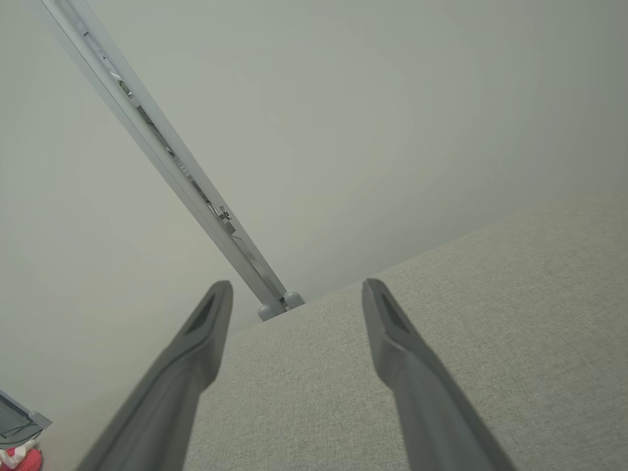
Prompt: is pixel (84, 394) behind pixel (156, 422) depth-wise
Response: Yes

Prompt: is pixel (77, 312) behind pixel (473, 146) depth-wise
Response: Yes

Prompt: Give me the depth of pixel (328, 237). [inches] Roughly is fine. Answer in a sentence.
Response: It's about 28 inches away.

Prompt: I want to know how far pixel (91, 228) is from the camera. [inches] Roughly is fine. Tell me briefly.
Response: Around 27 inches.

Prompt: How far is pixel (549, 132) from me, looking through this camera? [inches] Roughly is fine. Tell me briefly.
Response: Depth: 24 inches.

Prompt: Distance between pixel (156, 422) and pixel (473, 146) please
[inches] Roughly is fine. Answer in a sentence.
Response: My estimate is 27 inches.

